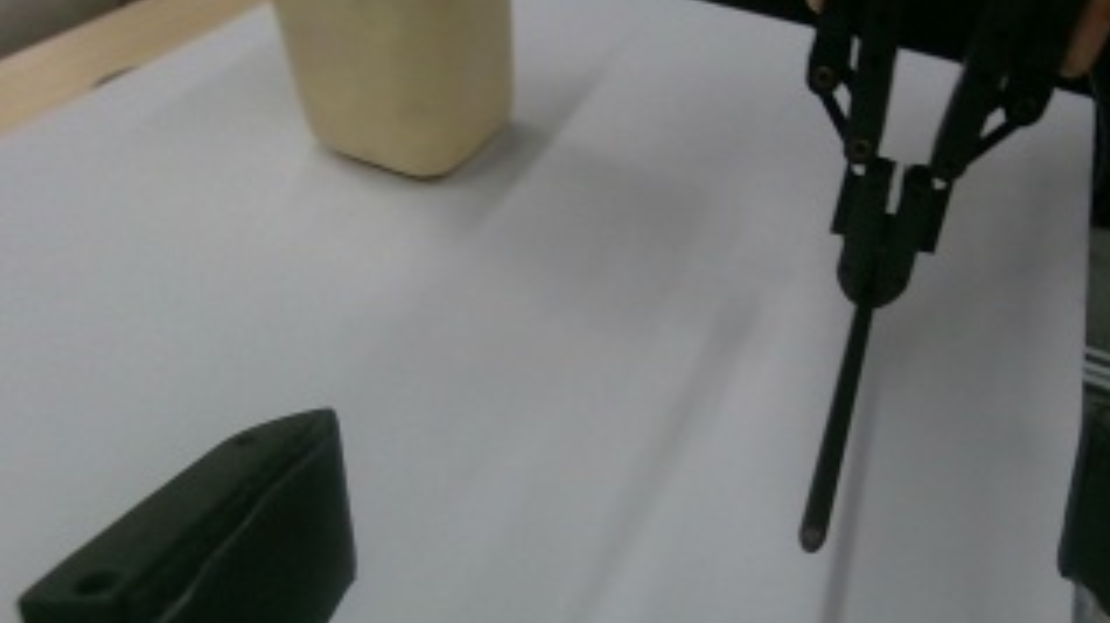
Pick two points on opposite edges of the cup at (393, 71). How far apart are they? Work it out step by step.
Actual span ≈ 9.5 cm
Opposite edges: (292, 71), (509, 71)
Span in pixels = 509 − 292 = 217 px
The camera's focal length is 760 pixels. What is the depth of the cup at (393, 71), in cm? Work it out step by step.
Depth = focal length × actual span ÷ span in pixels = 760 × 9.5 ÷ 217 = 33.3 cm
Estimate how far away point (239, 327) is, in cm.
28.8
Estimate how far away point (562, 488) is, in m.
0.255
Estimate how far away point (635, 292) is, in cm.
32.2
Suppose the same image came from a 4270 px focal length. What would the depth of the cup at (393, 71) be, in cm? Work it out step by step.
Depth = focal length × actual span ÷ span in pixels = 4270 × 9.5 ÷ 217 = 186.9 cm
